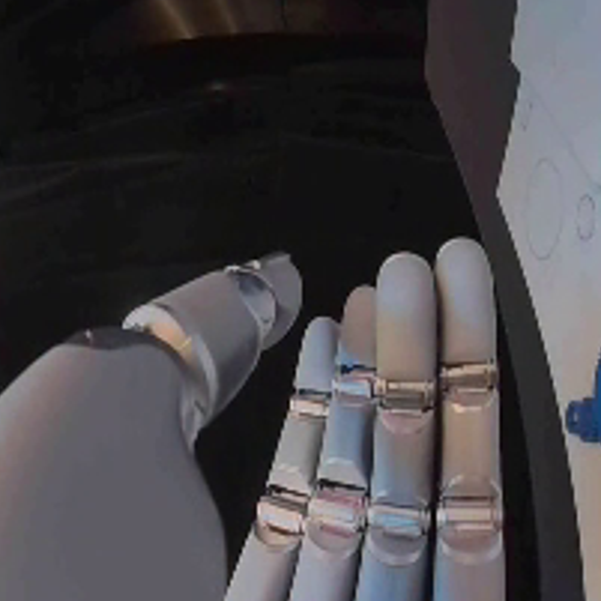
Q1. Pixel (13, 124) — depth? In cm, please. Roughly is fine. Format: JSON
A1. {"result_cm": 148}

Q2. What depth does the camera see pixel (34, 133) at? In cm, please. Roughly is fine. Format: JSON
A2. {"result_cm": 151}

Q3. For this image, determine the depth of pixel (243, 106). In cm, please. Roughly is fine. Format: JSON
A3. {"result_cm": 133}

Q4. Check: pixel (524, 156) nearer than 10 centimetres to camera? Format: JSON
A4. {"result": false}

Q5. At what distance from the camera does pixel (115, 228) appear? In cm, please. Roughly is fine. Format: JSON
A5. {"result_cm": 107}

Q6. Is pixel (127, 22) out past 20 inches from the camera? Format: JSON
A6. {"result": true}

